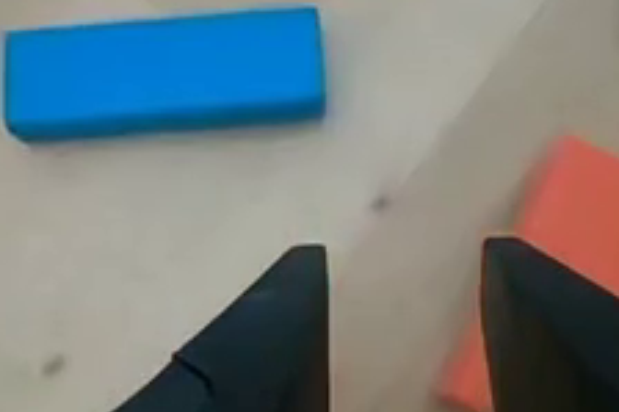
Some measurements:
need width of the single blue bar
Answer in centimetres.

My estimate is 2.6 centimeters.

Can you estimate how long the single blue bar is? Answer in centimetres.

Around 7.4 centimeters long.

How far back from the lens is the orange-red block? Answer in centimetres.

Maybe 18.7 centimeters.

distance camera the single blue bar
Answer in centimetres.

The depth is 20.7 centimeters.

